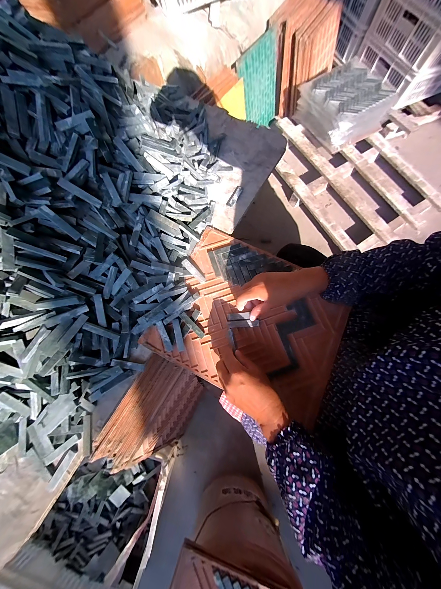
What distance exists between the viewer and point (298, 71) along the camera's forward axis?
930mm

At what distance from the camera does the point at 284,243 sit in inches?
35.94

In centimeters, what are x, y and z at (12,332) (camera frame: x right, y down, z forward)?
(-32.7, 6.0, 30.0)

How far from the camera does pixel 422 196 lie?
883mm

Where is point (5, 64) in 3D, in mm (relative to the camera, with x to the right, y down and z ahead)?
(-296, -316, 263)

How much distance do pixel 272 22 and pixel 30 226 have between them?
4.430ft

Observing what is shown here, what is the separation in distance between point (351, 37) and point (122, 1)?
1244 mm

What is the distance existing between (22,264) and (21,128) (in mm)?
199

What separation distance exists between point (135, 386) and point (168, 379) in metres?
0.088

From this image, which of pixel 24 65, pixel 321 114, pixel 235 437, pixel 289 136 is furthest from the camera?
pixel 289 136

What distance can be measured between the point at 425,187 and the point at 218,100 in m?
0.996

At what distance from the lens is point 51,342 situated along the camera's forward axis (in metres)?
0.308

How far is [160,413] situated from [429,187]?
4.697ft

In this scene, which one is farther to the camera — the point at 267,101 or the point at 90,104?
the point at 267,101

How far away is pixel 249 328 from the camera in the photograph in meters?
0.388

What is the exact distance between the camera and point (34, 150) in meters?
0.295

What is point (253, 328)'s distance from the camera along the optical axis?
1.270ft

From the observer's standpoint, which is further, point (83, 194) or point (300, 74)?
point (300, 74)

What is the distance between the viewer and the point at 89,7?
567 mm

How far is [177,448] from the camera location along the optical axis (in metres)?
0.680

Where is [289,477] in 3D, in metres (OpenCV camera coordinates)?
(0.087, 0.228, 0.239)

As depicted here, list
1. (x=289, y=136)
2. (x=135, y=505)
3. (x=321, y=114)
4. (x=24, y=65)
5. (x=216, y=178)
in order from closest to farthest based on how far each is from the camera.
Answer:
1. (x=24, y=65)
2. (x=216, y=178)
3. (x=135, y=505)
4. (x=321, y=114)
5. (x=289, y=136)

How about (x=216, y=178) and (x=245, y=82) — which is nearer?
(x=216, y=178)
